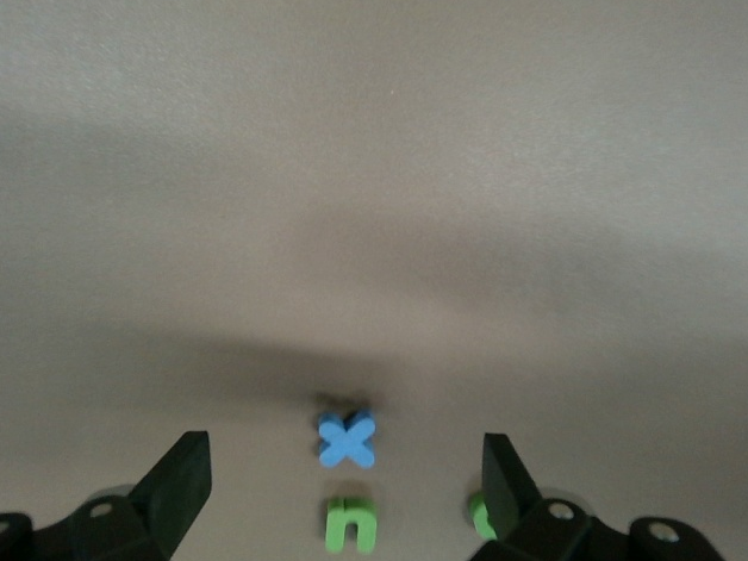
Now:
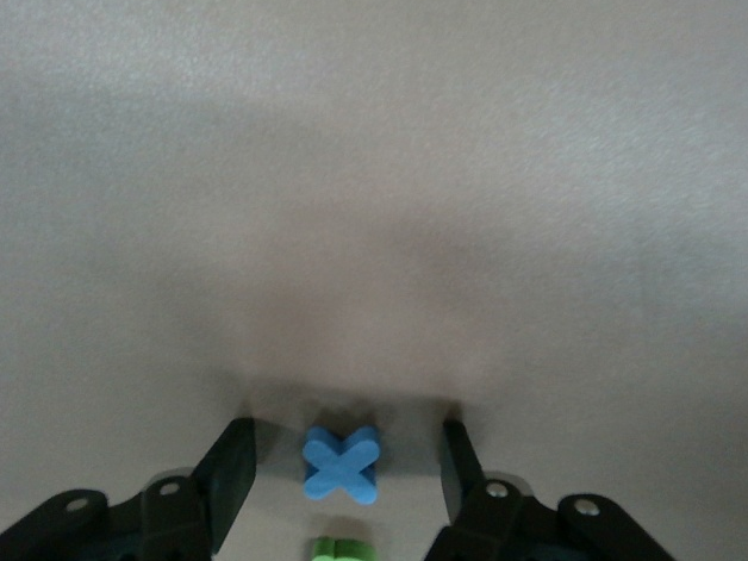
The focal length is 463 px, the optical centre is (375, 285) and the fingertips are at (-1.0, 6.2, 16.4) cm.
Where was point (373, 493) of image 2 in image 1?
[372, 459]
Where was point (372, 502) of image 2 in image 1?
[371, 466]
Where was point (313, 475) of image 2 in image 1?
[326, 449]
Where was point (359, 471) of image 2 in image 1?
[361, 442]
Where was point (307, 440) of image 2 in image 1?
[321, 422]
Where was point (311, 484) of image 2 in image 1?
[325, 455]
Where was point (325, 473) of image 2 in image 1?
[335, 446]
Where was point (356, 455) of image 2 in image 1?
[359, 430]
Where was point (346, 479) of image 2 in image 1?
[352, 450]
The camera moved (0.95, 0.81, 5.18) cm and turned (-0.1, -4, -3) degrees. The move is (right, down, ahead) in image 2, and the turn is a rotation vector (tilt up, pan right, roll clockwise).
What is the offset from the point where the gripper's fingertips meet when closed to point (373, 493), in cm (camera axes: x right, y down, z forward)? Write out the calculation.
Same point in image 1: (372, 459)
Lens distortion: small
With the camera's turn undone = (372, 459) rotated by (0.1, 4, 3) degrees = (395, 459)
Shift in y = 459 - 493 = -34 px
Pixels from centre = 459 - 285 = 174 px
Depth = (focal length * move down - pixels from centre * move ahead) / shift = (463 * 0.81 - 174 * 5.18) / (-34) = (375.03 - 901.32) / (-34) = -526.29 / (-34) = 15.5 cm
Right of the camera = (x - centre x) * depth / focal length = (373 - 375) * 15.5 / 463 = -0.1 cm
Down from the camera = (y - centre y) * depth / focal length = (493 - 285) * 15.5 / 463 = 7.0 cm
From the fingertips = (right, down, depth) - fingertips = (-0.1, 7.0, 15.5) - (-1.0, 6.2, 16.4) = (0.9, 0.8, -0.9) cm
Would closing now pinch that exact spot? yes
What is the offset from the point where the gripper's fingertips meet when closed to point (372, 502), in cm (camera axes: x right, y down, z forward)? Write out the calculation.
Same point in image 1: (371, 466)
Lens distortion: small
With the camera's turn undone = (371, 466) rotated by (0.1, 4, 3) degrees = (394, 466)
Shift in y = 466 - 502 = -36 px
Pixels from centre = 466 - 285 = 181 px
Depth = (focal length * move down - pixels from centre * move ahead) / shift = (463 * 0.81 - 181 * 5.18) / (-36) = (375.03 - 937.58) / (-36) = -562.55 / (-36) = 15.6 cm
Right of the camera = (x - centre x) * depth / focal length = (372 - 375) * 15.6 / 463 = -0.1 cm
Down from the camera = (y - centre y) * depth / focal length = (502 - 285) * 15.6 / 463 = 7.3 cm
From the fingertips = (right, down, depth) - fingertips = (-0.1, 7.3, 15.6) - (-1.0, 6.2, 16.4) = (0.9, 1.1, -0.8) cm
Would closing now pinch that exact spot? maybe
